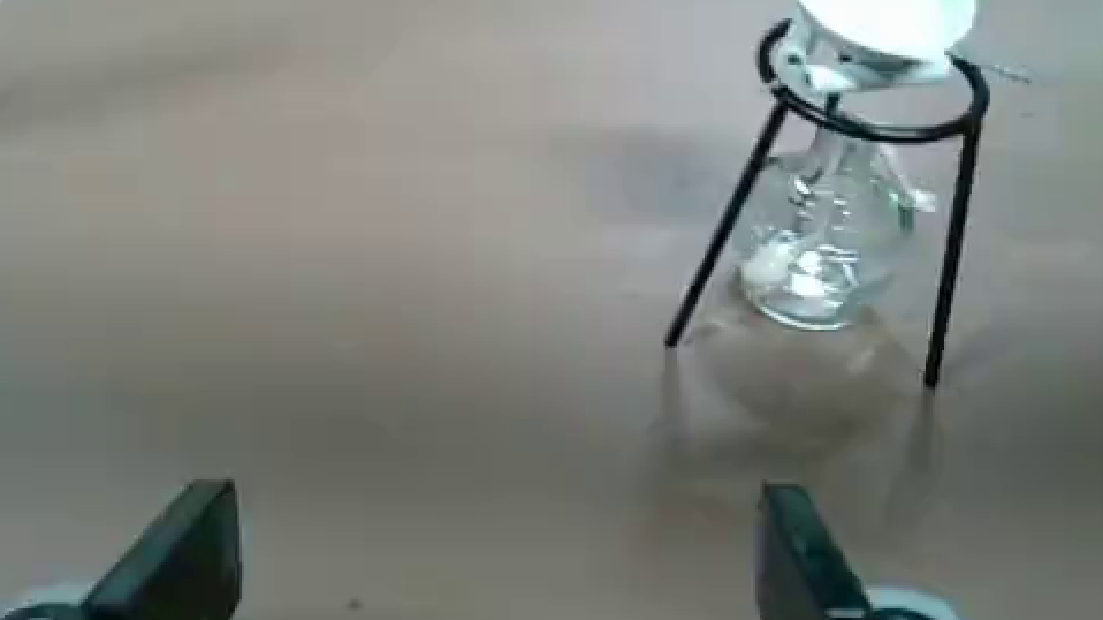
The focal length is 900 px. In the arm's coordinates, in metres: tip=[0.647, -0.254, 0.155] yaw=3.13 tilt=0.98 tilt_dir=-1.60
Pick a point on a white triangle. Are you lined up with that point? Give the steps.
White triangle: pixel (929, 70)
Going straight down, the gripper lands: below the picture
Gap right in the picture ≈ 0.132 m
Gap up in the picture ≈ 0.172 m
Picture right, in the arm's axes = (cos(yaw), sin(yaw)) = (cos(3.13), sin(3.13)) = (-1.000, 0.012)
Picture up, in the arm's axes = (-sin(yaw), cos(yaw)) = (-0.012, -1.000)
Move = gap right * picture right + gap up * picture up = 0.132 * (-1.000, 0.012) + 0.172 * (-0.012, -1.000) = (-0.134, -0.170) m
Goal = tip + move = (0.647, -0.254) + (-0.134, -0.170) = (0.513, -0.424) m
Distance to move = sqrt((-0.134)^2 + (-0.170)^2) = 0.216 m
Lined up (within 0.02 m)? 0.216 >= 0.02, so no
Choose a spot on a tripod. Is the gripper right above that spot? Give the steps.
Tripod: pixel (956, 231)
Going straight down, the gripper lands: below the picture
Gap right in the picture ≈ 0.163 m
Gap up in the picture ≈ 0.170 m
Picture right, in the arm's axes = (cos(yaw), sin(yaw)) = (cos(3.13), sin(3.13)) = (-1.000, 0.012)
Picture up, in the arm's axes = (-sin(yaw), cos(yaw)) = (-0.012, -1.000)
Move = gap right * picture right + gap up * picture up = 0.163 * (-1.000, 0.012) + 0.170 * (-0.012, -1.000) = (-0.165, -0.168) m
Goal = tip + move = (0.647, -0.254) + (-0.165, -0.168) = (0.482, -0.422) m
Distance to move = sqrt((-0.165)^2 + (-0.168)^2) = 0.235 m
Lined up (within 0.02 m)? 0.235 >= 0.02, so no
